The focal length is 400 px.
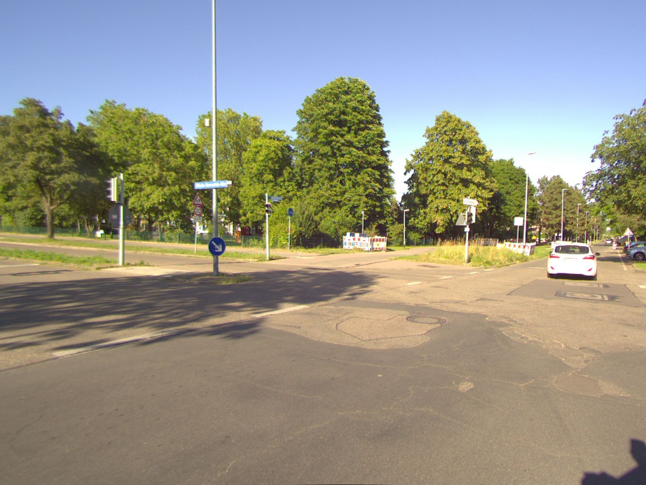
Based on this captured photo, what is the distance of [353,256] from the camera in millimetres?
22001

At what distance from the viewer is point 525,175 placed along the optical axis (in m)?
65.5

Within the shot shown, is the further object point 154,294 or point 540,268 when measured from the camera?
point 540,268

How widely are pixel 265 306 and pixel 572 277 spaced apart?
12662 millimetres

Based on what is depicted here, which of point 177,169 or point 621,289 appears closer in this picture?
point 621,289

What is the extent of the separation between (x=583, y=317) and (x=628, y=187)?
63.6 feet

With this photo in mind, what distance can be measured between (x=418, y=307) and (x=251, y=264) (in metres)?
9.91

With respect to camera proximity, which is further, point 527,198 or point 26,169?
point 527,198

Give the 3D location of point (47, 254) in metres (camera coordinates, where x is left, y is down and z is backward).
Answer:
(11.23, 0.50, -16.93)

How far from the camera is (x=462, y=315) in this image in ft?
22.2

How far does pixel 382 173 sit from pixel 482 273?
28926mm

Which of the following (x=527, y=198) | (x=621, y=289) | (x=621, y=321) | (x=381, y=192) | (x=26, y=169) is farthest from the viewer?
(x=527, y=198)

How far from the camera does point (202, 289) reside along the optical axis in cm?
938

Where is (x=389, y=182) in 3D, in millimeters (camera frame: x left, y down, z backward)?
(-7564, -6500, -44592)

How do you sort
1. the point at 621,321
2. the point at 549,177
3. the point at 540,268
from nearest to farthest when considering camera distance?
the point at 621,321 → the point at 540,268 → the point at 549,177

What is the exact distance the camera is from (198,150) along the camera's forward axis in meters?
40.3

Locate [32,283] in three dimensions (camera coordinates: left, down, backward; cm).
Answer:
(705, 95, -1012)

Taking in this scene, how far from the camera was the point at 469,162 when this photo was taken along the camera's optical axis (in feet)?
176

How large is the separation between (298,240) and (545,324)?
84.1 feet

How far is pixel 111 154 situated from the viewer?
134 ft

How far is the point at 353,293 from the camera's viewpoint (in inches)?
372

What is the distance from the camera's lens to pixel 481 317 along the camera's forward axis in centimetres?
687

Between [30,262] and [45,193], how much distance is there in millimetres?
26256
